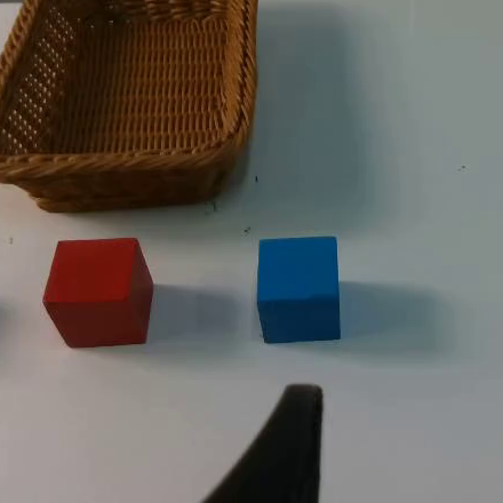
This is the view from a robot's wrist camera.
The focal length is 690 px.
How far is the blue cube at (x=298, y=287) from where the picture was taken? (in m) Approximately 0.422 m
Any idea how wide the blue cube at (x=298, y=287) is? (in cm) Approximately 5.0 cm
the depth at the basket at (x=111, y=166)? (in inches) Approximately 18.3 in
